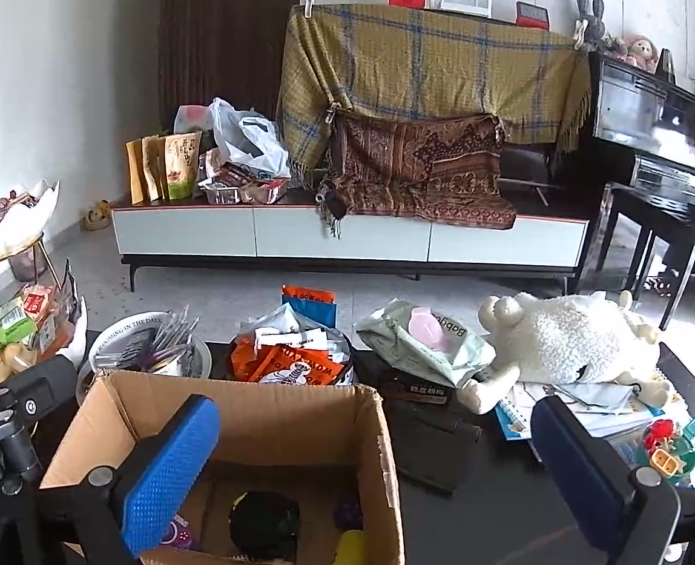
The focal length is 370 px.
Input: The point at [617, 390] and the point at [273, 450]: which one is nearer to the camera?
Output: The point at [273, 450].
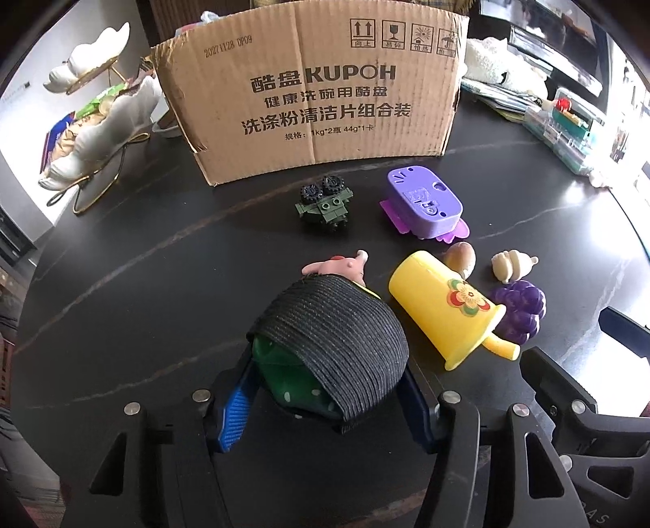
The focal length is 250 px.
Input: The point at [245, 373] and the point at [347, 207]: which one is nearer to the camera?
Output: The point at [245, 373].
